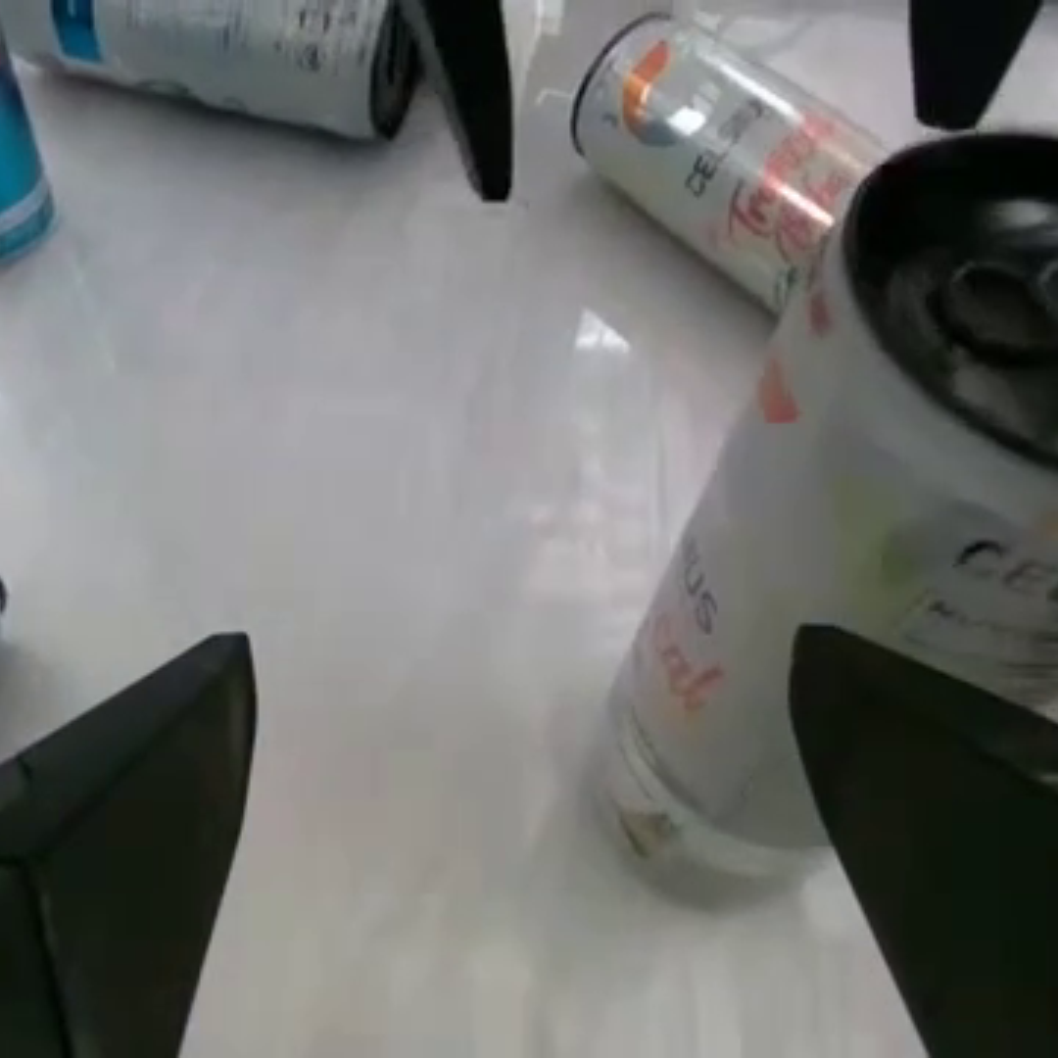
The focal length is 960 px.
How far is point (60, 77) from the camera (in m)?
0.38
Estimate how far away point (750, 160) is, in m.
0.29
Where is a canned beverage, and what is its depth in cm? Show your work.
Location: (733, 157)
Edge pixels: (662, 223), (765, 69)
Size in pixels = √((765 - 662)² + (223 - 69)²) = 185 px
Actual size ≈ 5.6 cm
Distance = focal length × actual size / size in pixels = 960 × 5.6 / 185 = 29.1 cm
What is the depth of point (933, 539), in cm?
10.0
